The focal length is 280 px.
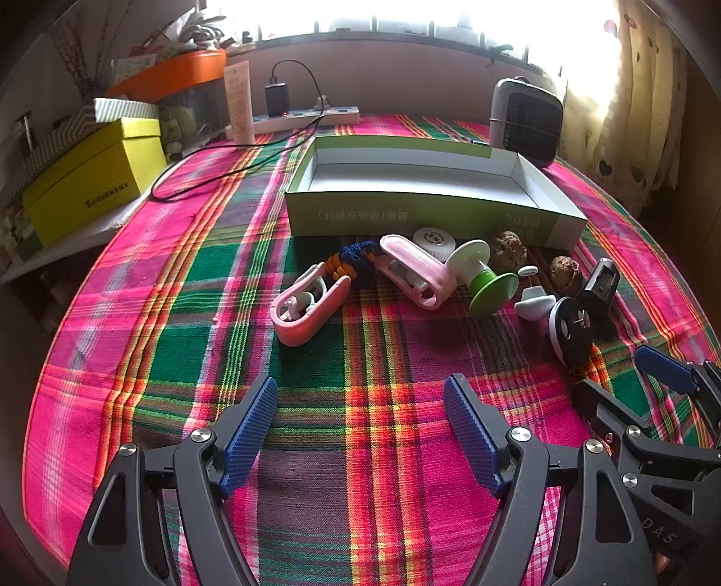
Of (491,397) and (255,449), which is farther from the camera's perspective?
(491,397)

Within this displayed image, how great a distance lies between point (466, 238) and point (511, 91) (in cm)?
28.7

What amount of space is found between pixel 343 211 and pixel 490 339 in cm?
11.9

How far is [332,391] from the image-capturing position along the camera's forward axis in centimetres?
12.0

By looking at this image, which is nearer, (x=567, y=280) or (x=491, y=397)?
(x=491, y=397)

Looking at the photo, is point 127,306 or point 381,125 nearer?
point 127,306

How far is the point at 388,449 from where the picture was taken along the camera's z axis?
10.3cm

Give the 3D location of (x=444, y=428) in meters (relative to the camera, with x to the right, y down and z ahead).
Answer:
(0.036, 0.053, 0.108)

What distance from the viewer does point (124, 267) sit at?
0.588ft

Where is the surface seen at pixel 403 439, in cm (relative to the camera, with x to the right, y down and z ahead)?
(1.8, 5.5, 10.6)

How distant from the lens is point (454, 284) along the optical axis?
0.141 meters

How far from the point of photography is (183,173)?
0.308 meters

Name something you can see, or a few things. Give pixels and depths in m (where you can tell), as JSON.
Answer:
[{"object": "cream tube", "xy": [239, 103], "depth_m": 0.301}, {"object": "black round disc", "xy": [570, 331], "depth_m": 0.116}, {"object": "charger", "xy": [277, 99], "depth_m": 0.393}, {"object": "yellow box", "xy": [94, 176]}]

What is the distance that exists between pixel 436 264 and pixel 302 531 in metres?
0.140

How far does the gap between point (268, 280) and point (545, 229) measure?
0.205m

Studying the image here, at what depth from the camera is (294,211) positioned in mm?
173

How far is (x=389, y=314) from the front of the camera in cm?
14.8

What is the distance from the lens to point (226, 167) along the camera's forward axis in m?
0.299
